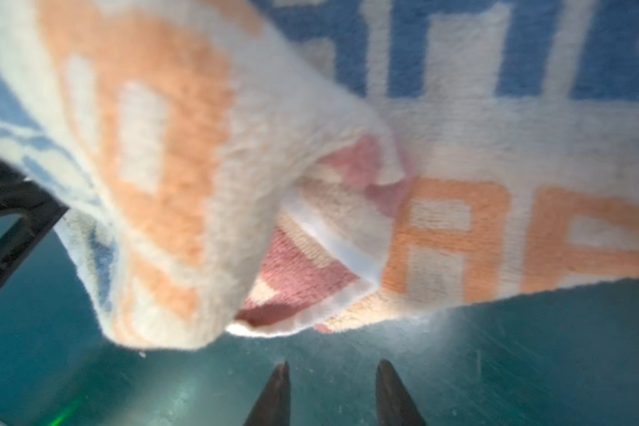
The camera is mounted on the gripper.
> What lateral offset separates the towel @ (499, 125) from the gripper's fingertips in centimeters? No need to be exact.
Right by 5 cm.
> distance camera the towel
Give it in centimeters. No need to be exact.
Around 7 cm.
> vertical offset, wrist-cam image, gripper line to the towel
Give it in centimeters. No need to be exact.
Up by 7 cm.
